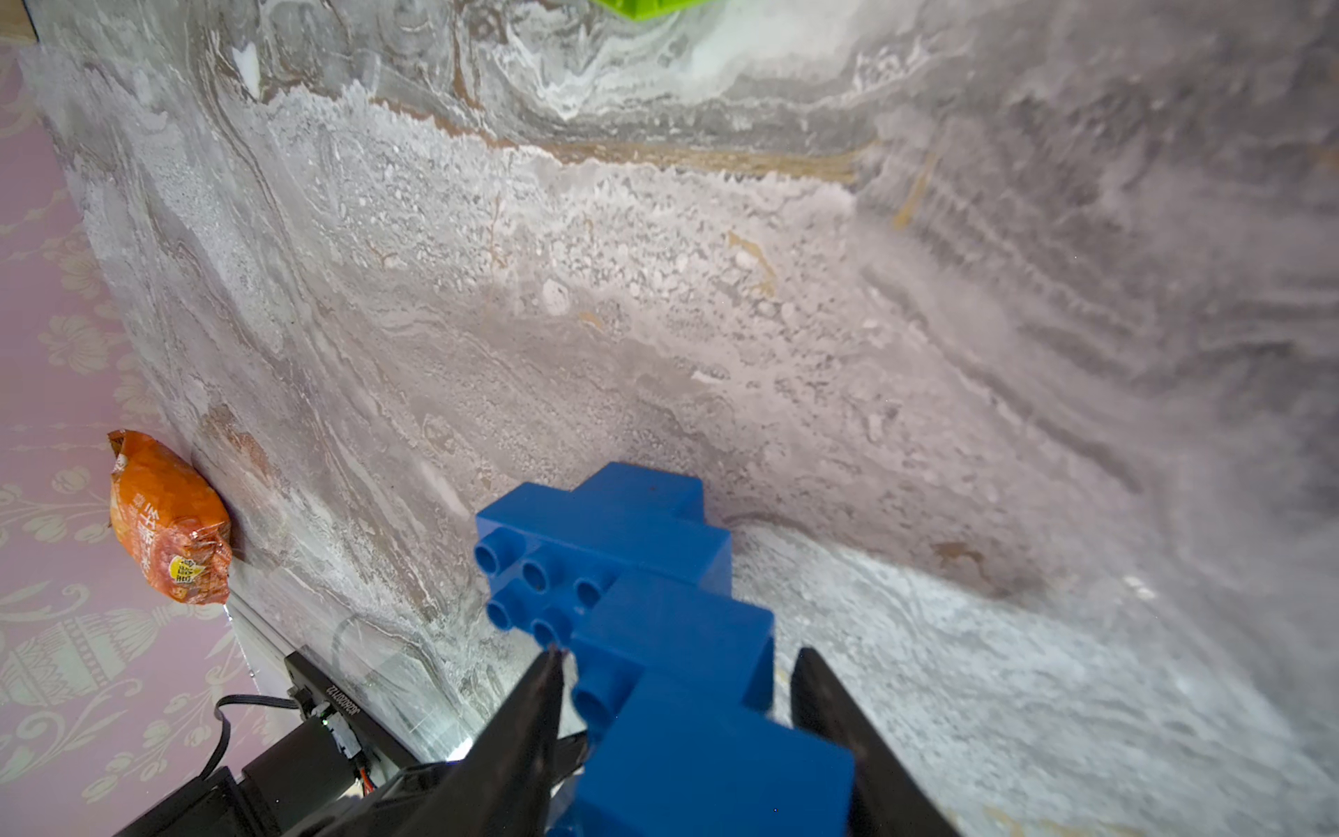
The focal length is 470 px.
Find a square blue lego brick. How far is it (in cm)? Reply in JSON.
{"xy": [694, 768], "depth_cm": 6.4}
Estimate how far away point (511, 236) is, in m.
0.143
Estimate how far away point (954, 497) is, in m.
0.099
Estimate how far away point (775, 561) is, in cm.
12.7
